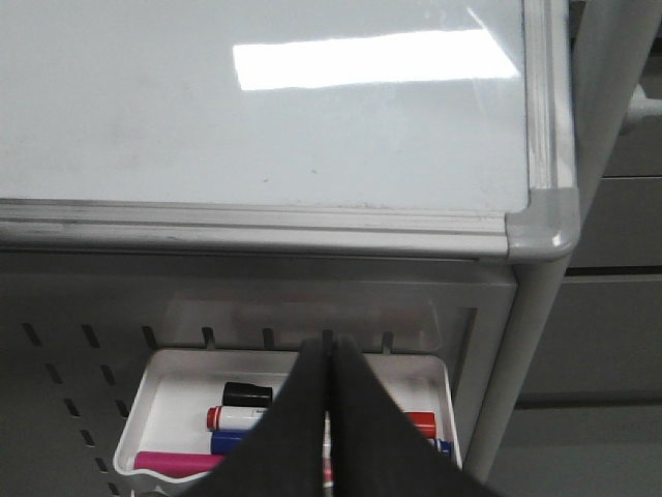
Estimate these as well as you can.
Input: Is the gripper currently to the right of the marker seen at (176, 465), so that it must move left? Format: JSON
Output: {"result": true}
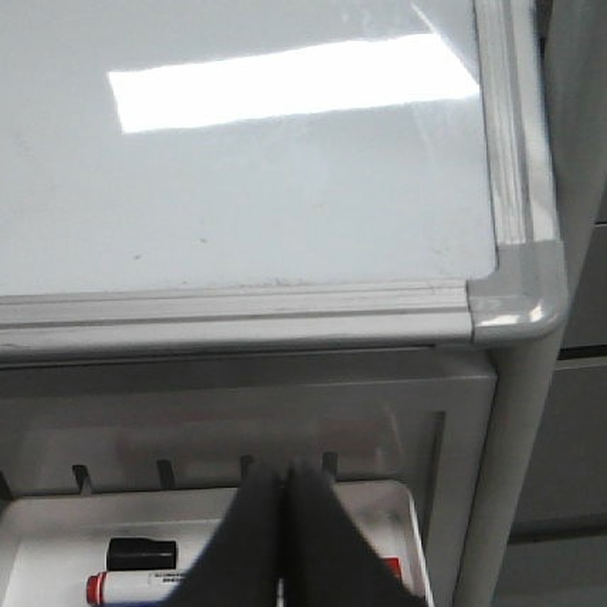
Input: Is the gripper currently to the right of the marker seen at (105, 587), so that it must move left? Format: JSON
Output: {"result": true}
